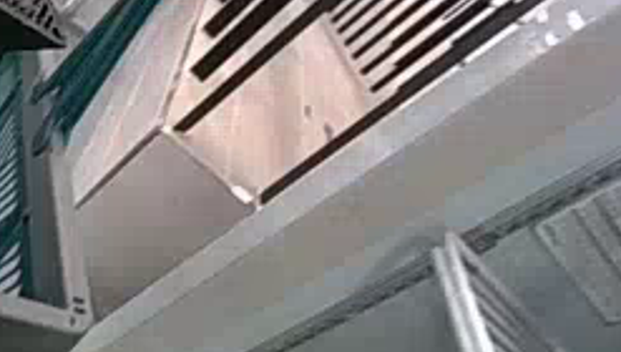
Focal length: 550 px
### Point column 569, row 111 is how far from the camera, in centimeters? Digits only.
31.3

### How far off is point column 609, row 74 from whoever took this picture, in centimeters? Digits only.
30.1

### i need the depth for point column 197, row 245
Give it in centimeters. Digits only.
136.4

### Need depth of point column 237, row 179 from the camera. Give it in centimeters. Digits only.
131.5

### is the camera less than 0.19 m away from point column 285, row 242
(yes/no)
no

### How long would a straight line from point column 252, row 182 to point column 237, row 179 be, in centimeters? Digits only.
6.1

